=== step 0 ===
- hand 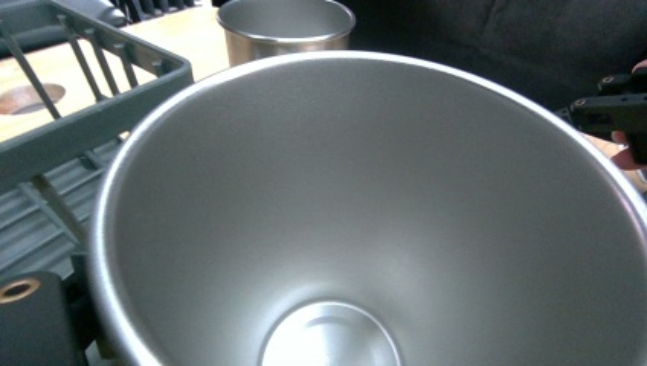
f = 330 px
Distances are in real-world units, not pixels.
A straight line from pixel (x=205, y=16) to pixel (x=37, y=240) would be 14.7 in long.
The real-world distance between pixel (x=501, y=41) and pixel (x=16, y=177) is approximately 45.0 in.
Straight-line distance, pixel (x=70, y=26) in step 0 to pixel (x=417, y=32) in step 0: 46.3 in.
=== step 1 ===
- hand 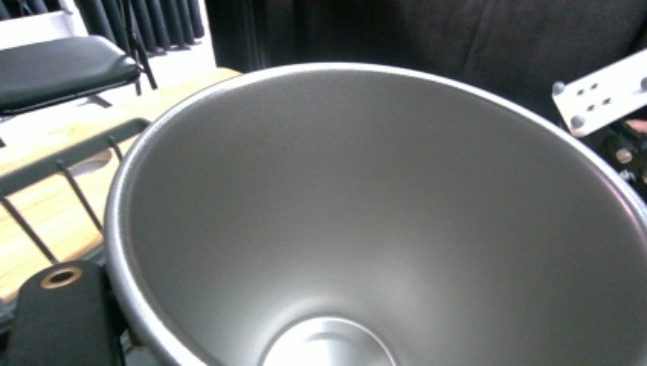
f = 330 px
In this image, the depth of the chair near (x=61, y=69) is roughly 34.7 in.
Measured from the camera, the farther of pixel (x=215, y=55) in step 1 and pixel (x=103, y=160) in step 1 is pixel (x=215, y=55) in step 1.
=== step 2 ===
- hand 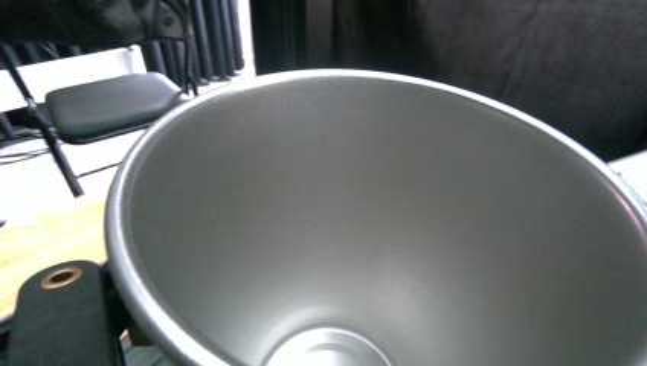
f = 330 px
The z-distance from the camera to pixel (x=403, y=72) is 51.2 in.
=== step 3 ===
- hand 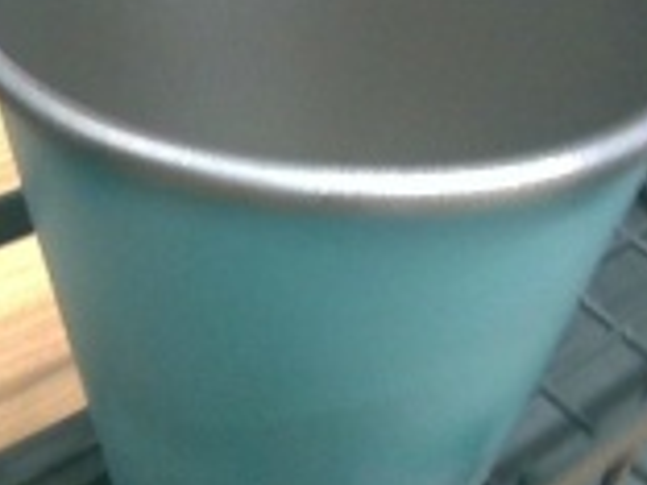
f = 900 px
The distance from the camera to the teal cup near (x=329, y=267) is 3.1 in.
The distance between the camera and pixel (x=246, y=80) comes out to 5.9 in.
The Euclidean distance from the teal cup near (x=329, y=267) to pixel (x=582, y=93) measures 2.4 in.
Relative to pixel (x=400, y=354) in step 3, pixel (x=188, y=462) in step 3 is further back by 0.9 in.
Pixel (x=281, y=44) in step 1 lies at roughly 56.7 in from the camera.
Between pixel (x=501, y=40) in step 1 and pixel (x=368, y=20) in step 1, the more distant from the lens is pixel (x=368, y=20) in step 1.
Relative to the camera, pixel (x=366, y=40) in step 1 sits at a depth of 49.4 in.
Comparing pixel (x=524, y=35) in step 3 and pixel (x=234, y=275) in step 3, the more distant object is pixel (x=524, y=35) in step 3.
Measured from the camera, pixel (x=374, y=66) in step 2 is 54.4 in away.
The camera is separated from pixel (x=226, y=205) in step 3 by 2.9 in.
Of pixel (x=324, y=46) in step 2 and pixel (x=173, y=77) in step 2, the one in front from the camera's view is pixel (x=324, y=46) in step 2.
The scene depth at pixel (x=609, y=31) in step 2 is 33.2 in.
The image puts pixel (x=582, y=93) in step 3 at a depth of 4.9 in.
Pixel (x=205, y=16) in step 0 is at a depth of 16.4 in.
